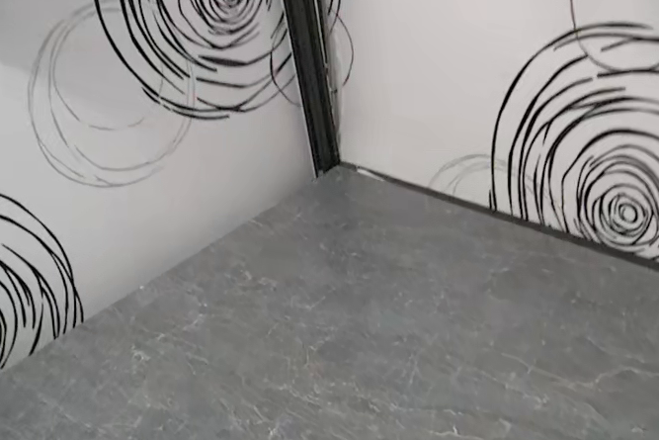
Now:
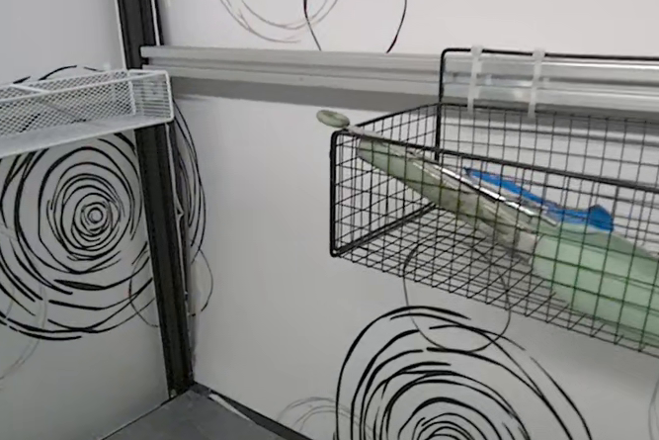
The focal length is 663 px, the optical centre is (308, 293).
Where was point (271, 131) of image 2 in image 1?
out of view
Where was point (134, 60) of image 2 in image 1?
out of view
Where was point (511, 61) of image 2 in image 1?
out of view
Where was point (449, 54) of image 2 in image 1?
out of view
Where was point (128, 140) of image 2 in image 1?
out of view
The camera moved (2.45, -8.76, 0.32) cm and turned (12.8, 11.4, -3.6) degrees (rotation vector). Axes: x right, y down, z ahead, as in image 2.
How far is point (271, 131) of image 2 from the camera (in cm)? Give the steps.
Match in image 1: out of view, so can't triangulate
Estimated depth ≈ 76.4 cm
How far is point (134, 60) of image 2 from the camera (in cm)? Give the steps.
Match in image 1: out of view, so can't triangulate
Estimated depth ≈ 80.5 cm
